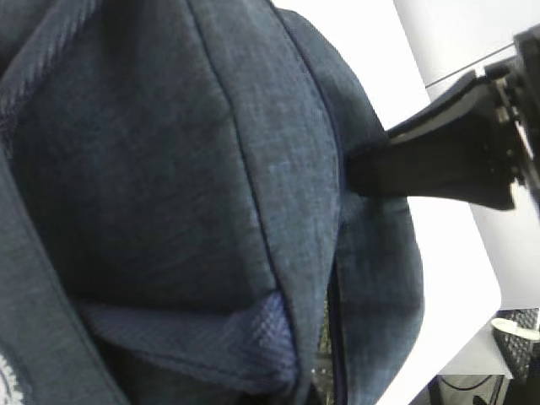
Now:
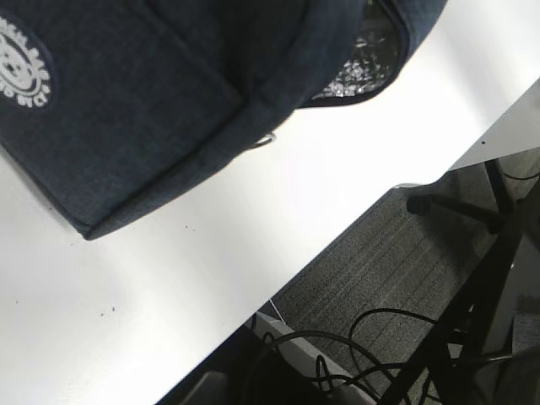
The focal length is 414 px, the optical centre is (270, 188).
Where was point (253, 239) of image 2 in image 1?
out of view
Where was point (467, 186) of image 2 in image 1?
hidden
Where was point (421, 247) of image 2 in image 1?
out of view
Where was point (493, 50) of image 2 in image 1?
[441, 303]
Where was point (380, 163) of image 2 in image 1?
out of view
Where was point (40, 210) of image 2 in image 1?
out of view
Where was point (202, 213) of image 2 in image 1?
out of view
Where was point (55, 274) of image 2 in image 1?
out of view
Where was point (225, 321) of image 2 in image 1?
out of view
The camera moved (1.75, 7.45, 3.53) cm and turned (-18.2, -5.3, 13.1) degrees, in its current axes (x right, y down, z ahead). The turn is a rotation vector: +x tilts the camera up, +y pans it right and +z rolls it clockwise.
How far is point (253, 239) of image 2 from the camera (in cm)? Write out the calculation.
In image 1: out of view, so can't triangulate
Estimated depth ≈ 28.6 cm
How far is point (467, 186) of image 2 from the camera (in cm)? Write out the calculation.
In image 1: hidden, so can't triangulate
Estimated depth ≈ 133.7 cm
